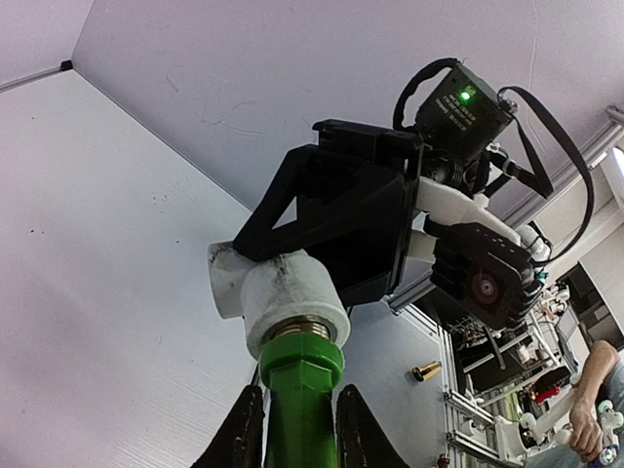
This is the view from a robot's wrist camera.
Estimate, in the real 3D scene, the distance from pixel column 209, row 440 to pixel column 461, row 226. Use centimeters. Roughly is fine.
I get 40cm.
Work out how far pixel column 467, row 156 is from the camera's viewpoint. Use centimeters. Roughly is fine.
It's 21cm away.
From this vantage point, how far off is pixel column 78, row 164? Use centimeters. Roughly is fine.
About 48cm from the camera.
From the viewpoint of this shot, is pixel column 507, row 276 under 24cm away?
Yes
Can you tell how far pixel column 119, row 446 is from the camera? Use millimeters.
Roughly 285mm.
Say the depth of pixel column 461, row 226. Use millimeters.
Around 145mm.
